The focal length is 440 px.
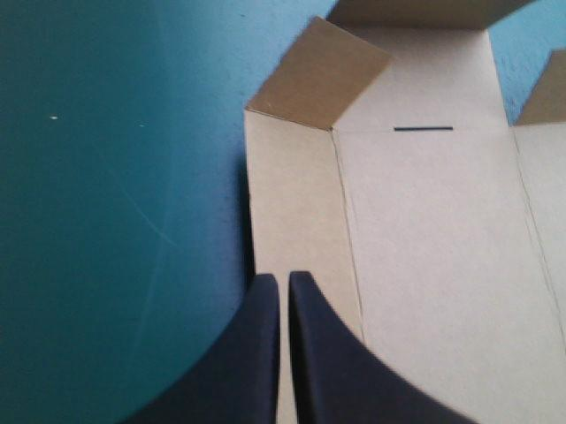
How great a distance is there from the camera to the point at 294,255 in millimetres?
331

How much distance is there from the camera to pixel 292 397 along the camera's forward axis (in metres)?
0.297

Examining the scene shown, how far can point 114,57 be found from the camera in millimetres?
388

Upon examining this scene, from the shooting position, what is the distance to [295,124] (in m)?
0.370

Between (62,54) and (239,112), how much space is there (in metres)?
0.159

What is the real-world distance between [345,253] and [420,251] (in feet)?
0.220

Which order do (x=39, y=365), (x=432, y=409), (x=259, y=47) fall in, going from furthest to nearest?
(x=259, y=47) → (x=39, y=365) → (x=432, y=409)

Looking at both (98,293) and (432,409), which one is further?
(98,293)

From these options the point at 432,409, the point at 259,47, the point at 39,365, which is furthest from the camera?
the point at 259,47

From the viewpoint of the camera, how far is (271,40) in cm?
41.6

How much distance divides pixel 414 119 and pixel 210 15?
21.5 cm

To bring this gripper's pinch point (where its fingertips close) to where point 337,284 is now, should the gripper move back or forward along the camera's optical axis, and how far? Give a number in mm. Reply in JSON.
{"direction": "forward", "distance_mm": 231}

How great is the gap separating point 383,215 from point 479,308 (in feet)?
0.361

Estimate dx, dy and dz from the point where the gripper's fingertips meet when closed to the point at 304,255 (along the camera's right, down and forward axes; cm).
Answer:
(1.8, 1.9, 21.6)

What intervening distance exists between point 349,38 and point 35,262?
283mm

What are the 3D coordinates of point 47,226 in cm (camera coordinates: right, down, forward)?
(-17.8, 2.8, 33.8)

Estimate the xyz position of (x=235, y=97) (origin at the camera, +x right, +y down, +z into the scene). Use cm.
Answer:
(-3.9, -8.4, 39.4)

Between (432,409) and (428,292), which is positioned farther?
(428,292)

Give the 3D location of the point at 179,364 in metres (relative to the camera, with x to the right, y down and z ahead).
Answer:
(-0.074, 0.128, 0.324)

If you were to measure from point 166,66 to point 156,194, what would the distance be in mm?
120

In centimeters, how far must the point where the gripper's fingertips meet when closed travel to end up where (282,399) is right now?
20.5

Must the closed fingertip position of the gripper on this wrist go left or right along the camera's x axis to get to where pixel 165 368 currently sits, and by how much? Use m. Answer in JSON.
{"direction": "left", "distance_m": 0.084}

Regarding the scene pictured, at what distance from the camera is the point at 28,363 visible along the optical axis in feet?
1.013

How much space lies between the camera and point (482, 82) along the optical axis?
1.432ft

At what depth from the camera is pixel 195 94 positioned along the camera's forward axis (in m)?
0.389

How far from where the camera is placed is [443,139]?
0.412 metres
